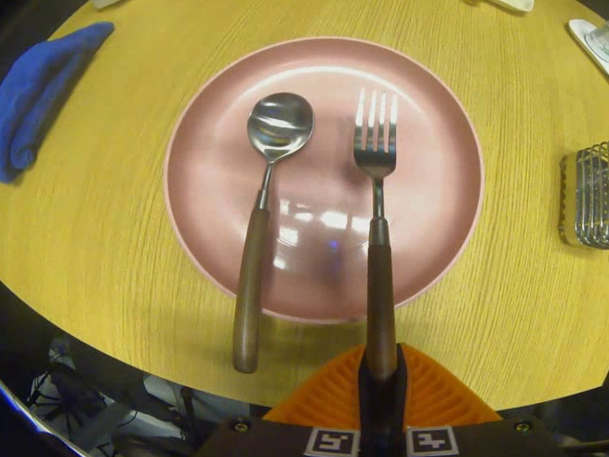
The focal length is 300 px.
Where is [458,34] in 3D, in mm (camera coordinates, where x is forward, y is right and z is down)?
(223, 139, -232)

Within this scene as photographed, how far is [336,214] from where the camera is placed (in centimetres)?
20.0

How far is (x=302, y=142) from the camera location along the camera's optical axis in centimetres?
19.4

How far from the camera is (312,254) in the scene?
0.197 m

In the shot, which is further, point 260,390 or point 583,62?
point 583,62

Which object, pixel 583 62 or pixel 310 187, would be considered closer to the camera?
pixel 310 187

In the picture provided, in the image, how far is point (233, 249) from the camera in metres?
0.196

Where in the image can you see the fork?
(377, 190)

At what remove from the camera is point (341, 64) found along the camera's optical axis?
200 millimetres

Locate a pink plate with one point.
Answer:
[427,125]

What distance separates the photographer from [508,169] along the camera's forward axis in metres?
0.209

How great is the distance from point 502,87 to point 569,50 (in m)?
0.207

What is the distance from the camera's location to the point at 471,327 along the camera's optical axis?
19.6 centimetres

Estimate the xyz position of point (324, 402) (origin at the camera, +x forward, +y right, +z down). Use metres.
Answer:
(0.091, 0.003, 0.070)

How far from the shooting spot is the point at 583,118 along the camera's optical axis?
0.706 ft

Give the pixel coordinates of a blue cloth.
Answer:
(32, 101)

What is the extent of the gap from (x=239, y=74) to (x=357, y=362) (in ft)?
0.707

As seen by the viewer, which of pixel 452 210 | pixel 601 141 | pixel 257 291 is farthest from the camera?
pixel 601 141

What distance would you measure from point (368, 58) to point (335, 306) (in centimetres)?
20.4

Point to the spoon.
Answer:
(259, 199)

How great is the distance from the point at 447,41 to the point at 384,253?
25.8 cm
